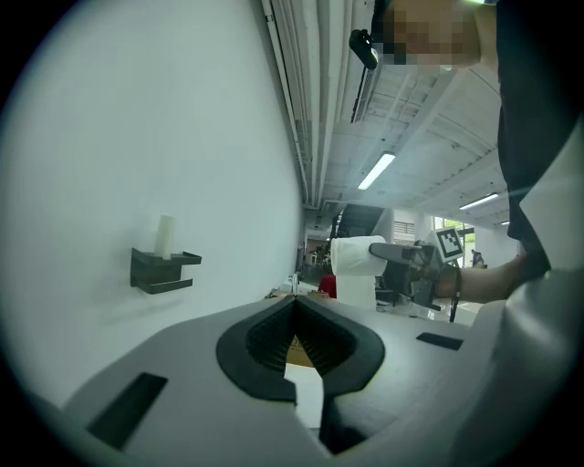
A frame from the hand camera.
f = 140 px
Is it the case that the spot at pixel [172, 212] is closer to the camera than the spot at pixel [242, 211]? Answer yes or no.

yes

How far does the camera sit from the spot at pixel [202, 233]?

about 19.5 inches

What is the depth value of the spot at pixel [242, 266]?

about 34.8 inches

Work out how far the spot at pixel [259, 172] is from the camera's viewpoint.

about 39.4 inches

